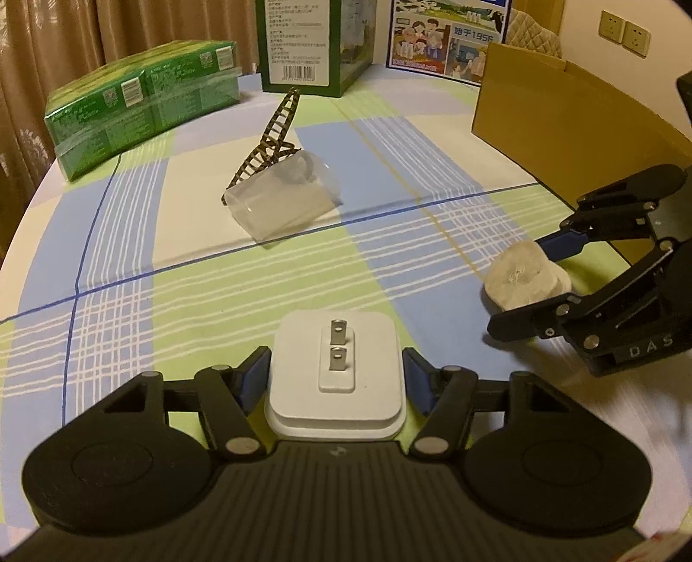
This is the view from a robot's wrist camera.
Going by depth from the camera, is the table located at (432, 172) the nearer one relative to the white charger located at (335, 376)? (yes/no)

no

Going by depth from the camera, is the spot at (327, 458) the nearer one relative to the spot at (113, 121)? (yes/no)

yes

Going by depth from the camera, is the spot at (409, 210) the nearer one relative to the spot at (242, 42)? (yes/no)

yes

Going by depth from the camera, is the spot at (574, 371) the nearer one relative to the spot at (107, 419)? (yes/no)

no

